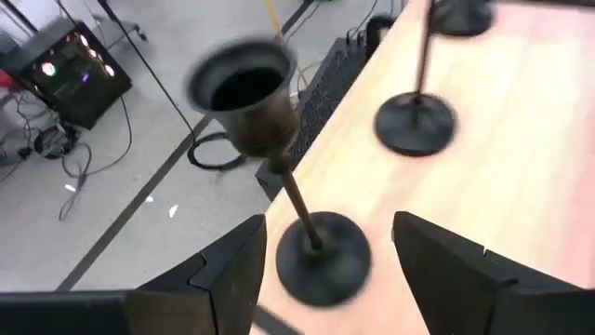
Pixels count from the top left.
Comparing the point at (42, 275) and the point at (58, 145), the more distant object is the point at (58, 145).
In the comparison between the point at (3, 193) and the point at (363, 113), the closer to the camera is the point at (363, 113).
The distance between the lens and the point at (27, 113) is 2.04 meters.
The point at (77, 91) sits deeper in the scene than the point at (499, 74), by 1.54 meters.
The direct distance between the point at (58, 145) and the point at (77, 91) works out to 0.36 meters.
